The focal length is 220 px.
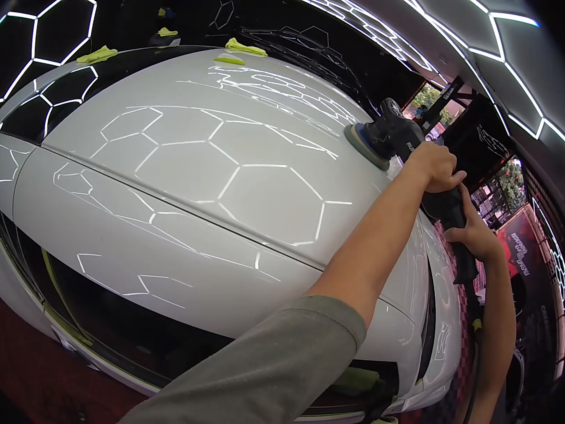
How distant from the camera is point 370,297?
0.510ft

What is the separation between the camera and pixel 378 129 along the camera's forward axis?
0.417 metres

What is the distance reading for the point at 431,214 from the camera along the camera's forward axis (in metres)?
0.335

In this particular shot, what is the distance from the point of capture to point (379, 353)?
0.262 meters

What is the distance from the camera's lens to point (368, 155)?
42.9cm

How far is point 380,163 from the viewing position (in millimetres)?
443

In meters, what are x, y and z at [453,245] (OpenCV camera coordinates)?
(0.294, 0.052, 0.281)

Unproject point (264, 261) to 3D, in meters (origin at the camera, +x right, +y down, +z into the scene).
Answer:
(-0.022, 0.062, 0.265)

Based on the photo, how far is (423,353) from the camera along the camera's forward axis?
2.249 feet

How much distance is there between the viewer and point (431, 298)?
96.6 centimetres

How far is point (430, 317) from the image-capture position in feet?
2.788
